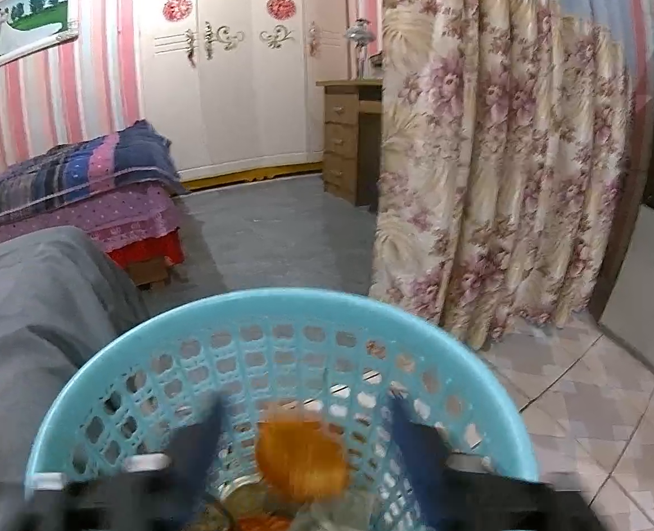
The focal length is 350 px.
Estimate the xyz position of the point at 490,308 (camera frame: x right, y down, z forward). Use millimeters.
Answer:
(398, 96, 772)

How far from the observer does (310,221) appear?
1.76 meters

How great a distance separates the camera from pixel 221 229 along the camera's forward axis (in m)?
1.69

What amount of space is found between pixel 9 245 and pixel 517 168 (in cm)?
89.1

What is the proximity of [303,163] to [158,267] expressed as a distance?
5.936ft

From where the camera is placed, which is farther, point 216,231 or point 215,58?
point 215,58

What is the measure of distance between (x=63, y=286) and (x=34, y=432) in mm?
187

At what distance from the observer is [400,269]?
65.6 cm

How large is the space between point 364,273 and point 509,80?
89.7 centimetres

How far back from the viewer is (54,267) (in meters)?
0.29

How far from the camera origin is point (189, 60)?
76.06 inches

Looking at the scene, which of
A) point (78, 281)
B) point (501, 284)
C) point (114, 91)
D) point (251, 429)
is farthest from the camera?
point (114, 91)

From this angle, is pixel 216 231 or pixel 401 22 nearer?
pixel 401 22

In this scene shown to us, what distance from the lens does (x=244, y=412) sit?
25.9 centimetres

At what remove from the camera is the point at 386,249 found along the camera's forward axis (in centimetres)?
66.2

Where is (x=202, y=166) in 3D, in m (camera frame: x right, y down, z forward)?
(-0.874, -0.732, 2.307)

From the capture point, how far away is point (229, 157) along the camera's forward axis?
7.821ft

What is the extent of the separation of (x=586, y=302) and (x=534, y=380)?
0.39 metres

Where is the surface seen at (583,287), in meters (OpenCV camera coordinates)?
(0.804, 0.041, 0.862)

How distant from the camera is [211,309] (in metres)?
0.23

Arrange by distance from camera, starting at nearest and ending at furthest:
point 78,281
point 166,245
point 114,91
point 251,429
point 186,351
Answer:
point 186,351 < point 251,429 < point 78,281 < point 166,245 < point 114,91

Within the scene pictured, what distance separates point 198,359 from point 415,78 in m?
0.52

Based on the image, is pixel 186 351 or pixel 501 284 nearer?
pixel 186 351
